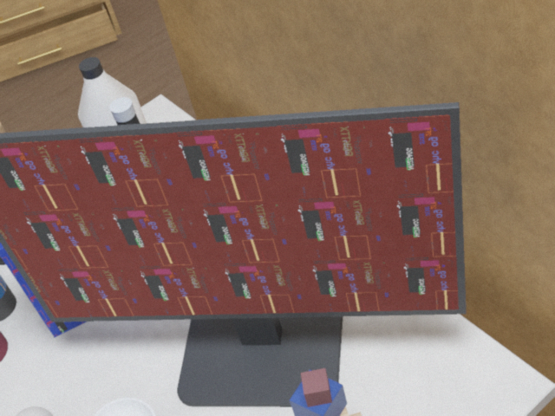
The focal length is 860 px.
- the monitor at 242,233 camera range: 0.99 m
- more distant of point 179,377 / point 262,211: point 179,377
- the cube at 316,387 distance from viewpoint: 0.93 m
- nearer item, point 381,357 vs point 514,19: point 514,19
- depth at point 44,415: 1.13 m
